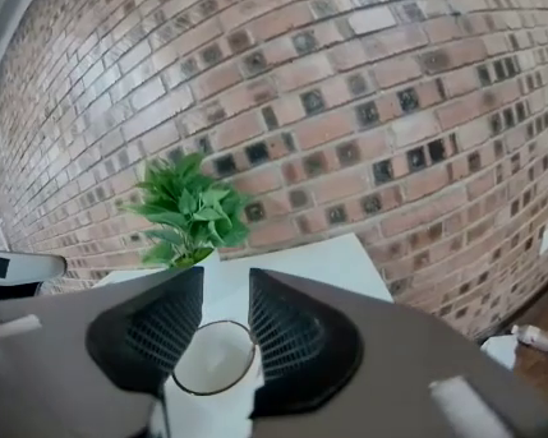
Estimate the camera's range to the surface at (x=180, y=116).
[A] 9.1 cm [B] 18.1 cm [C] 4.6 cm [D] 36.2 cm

D

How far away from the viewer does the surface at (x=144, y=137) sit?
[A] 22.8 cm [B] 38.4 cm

B

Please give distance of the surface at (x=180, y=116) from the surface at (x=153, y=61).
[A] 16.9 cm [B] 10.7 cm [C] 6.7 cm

A

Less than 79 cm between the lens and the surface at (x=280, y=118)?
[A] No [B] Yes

B

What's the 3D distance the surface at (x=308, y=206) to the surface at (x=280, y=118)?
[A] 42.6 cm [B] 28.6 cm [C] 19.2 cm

C

